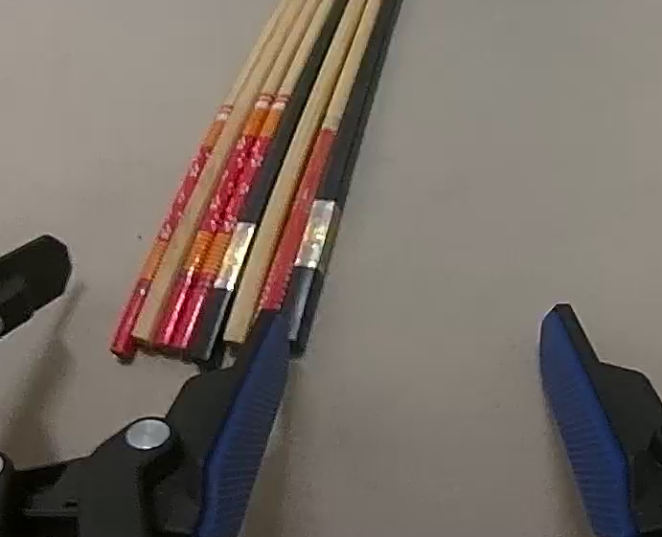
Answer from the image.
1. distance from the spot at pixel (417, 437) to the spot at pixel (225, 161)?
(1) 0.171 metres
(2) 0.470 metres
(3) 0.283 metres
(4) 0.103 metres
4
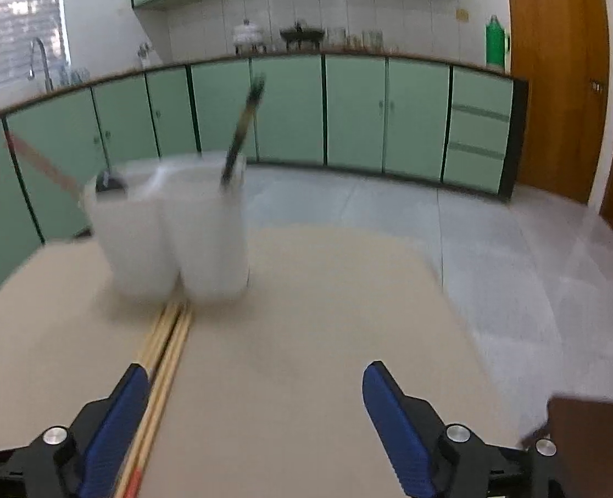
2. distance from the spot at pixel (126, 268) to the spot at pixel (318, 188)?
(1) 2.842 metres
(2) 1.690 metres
2
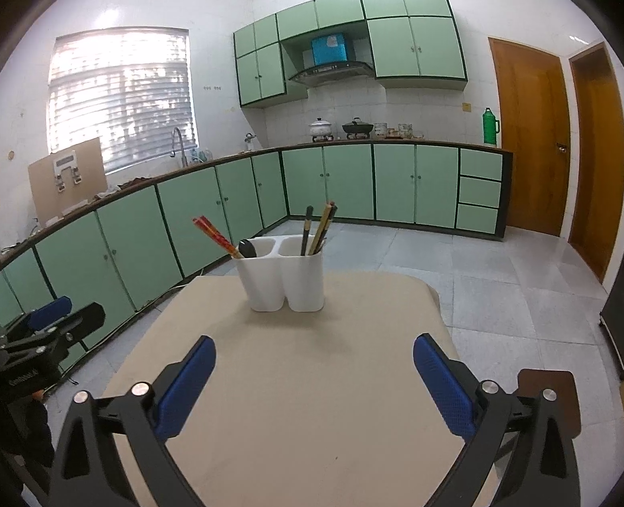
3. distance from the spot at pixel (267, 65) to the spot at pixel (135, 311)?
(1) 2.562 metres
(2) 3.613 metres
1
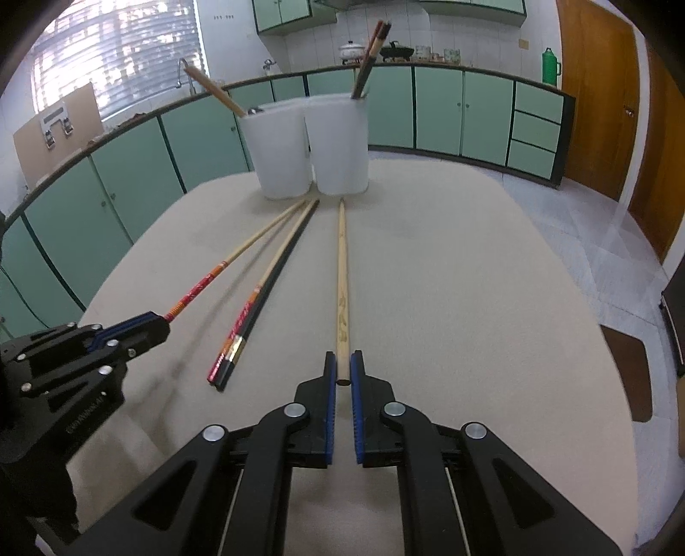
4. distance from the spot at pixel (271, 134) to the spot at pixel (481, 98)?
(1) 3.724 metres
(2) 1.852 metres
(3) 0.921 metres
2
